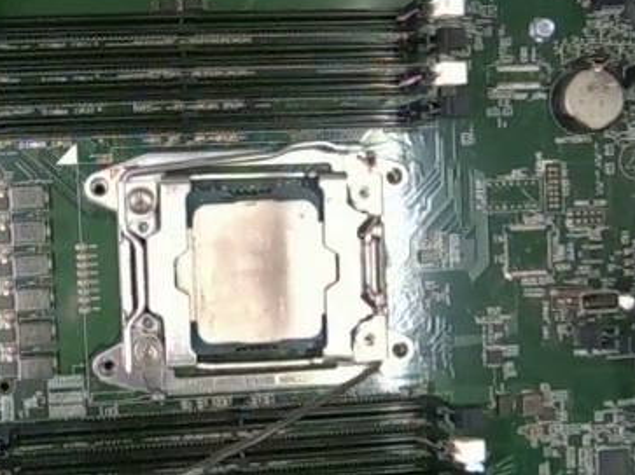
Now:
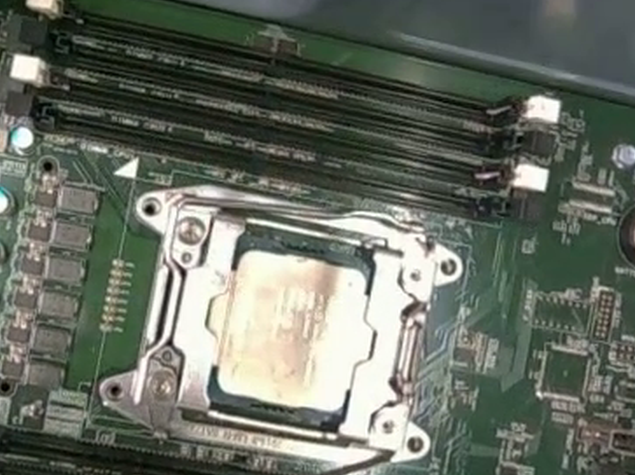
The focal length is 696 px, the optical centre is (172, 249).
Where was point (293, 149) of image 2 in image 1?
[221, 100]
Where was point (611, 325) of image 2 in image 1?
[562, 195]
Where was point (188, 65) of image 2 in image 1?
[101, 44]
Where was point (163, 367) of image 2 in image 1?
[146, 334]
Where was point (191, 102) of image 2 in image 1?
[113, 78]
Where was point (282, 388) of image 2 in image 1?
[261, 327]
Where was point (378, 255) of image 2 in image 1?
[324, 181]
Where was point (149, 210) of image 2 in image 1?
[98, 190]
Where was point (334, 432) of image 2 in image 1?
[320, 356]
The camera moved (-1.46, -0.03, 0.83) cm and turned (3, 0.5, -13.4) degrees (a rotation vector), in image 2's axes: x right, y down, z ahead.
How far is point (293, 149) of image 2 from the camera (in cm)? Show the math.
Match in image 1: (221, 100)
Lens distortion: small
Without the rotation = (221, 100) rotated by (-3, -0.5, 13.4) degrees = (243, 152)
Parallax in x = 243 − 293 = -50 px
Pixels from centre = 243 − 172 = 71 px
Depth = (focal length × move right − pixels from centre × move ahead) ÷ parallax = (696 × (-1.46) − 71 × 0.83) ÷ (-50) = (-1016.16 − 58.93) ÷ (-50) = -1075.09 ÷ (-50) = 21.5 cm
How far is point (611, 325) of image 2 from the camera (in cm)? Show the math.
Match in image 1: (562, 195)
Lens distortion: too large to triangulate
Estimated depth ≈ 22.3 cm
